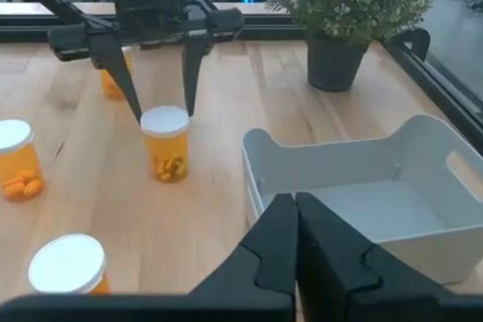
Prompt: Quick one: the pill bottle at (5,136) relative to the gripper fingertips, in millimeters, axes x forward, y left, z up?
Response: [243, 223, 35]

